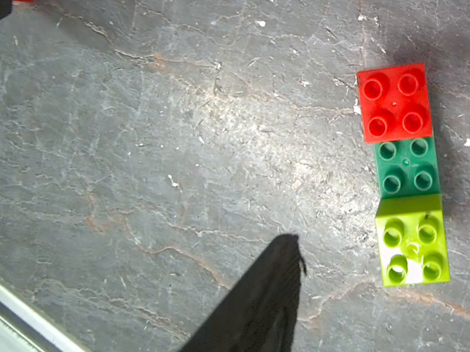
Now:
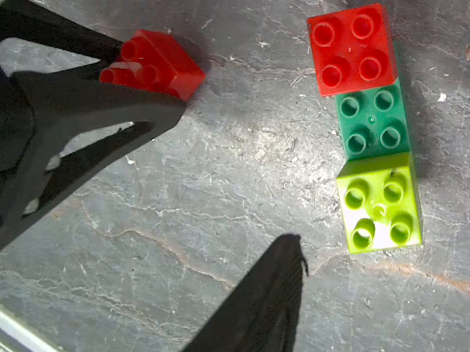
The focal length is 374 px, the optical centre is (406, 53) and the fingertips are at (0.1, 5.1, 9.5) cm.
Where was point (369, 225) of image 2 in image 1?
[403, 261]
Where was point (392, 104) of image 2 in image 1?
[426, 150]
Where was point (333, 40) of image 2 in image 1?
[381, 95]
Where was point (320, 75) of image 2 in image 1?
[367, 125]
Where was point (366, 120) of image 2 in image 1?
[401, 162]
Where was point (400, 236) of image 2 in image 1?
[431, 274]
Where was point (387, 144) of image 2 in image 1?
[419, 186]
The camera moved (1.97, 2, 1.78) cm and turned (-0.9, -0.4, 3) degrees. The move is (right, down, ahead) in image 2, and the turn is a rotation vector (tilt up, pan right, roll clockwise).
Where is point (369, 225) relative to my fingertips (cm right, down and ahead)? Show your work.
In image 1: (403, 261)
Lens distortion: small
With the camera's turn undone = (403, 261) rotated by (0.9, 0.4, -3) degrees = (416, 253)
Parallax in x = 416 − 369 = 47 px
Pixels from centre = 416 − 406 = 10 px
Depth = (focal length × move right − pixels from centre × move ahead) ÷ parallax = (374 × 1.97 − 10 × 1.78) ÷ 47 = (736.78 − 17.8) ÷ 47 = 718.98 ÷ 47 = 15.3 cm
Right of the camera ≈ -1.5 cm
Down from the camera ≈ 6.6 cm
From the fingertips = (right, down, depth) − fingertips = (-1.5, 6.6, 15.3) − (0.1, 5.1, 9.5) = (-1.6, 1.5, 5.8) cm
If I closed now, would that point be between the fingertips? no
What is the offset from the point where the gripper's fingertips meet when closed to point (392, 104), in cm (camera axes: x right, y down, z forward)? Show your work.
In image 1: (426, 150)
Lens distortion: small
With the camera's turn undone = (426, 150) rotated by (0.9, 0.4, -3) degrees = (433, 143)
Parallax in x = 433 − 392 = 41 px
Pixels from centre = 433 − 406 = 27 px
Depth = (focal length × move right − pixels from centre × move ahead) ÷ parallax = (374 × 1.97 − 27 × 1.78) ÷ 41 = (736.78 − 48.06) ÷ 41 = 688.72 ÷ 41 = 16.8 cm
Right of the camera ≈ -0.6 cm
Down from the camera ≈ 2.1 cm
From the fingertips = (right, down, depth) − fingertips = (-0.6, 2.1, 16.8) − (0.1, 5.1, 9.5) = (-0.7, -3.0, 7.3) cm
If I closed now, would that point be between the fingertips? no
